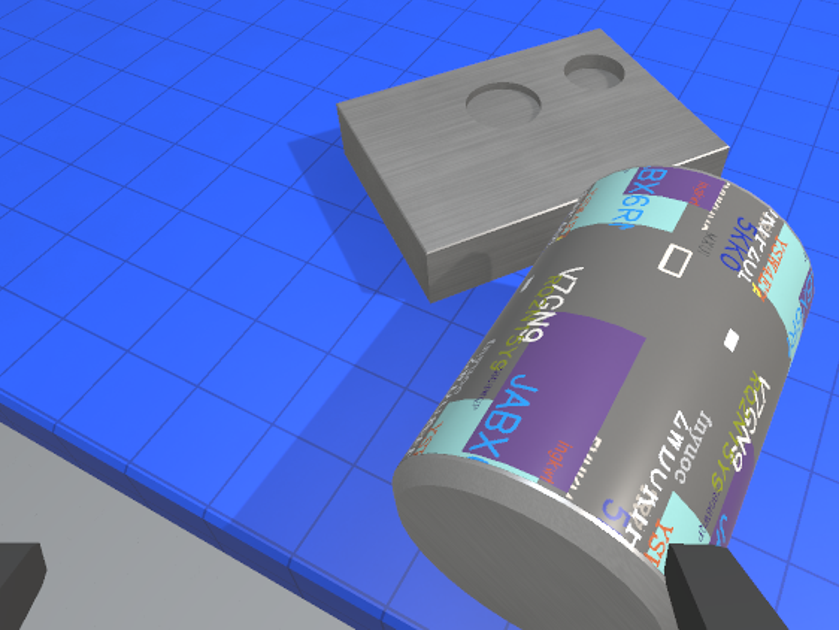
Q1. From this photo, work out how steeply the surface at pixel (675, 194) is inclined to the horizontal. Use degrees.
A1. Around 8 deg.

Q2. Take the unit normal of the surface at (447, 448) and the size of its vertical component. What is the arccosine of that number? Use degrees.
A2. Around 37 deg.

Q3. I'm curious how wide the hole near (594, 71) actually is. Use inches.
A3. Around 1 inch.

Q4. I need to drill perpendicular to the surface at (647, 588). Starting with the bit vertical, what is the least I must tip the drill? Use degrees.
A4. Around 59 deg.

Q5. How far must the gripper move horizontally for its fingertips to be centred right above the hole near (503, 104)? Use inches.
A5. Around 8 inches.

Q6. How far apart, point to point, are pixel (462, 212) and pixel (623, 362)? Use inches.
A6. Around 4 inches.

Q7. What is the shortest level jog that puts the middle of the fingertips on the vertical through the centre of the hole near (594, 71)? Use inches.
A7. Around 10 inches.

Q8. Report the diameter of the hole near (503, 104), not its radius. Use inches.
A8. Around 1 inch.

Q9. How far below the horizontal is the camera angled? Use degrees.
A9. Around 52 deg.

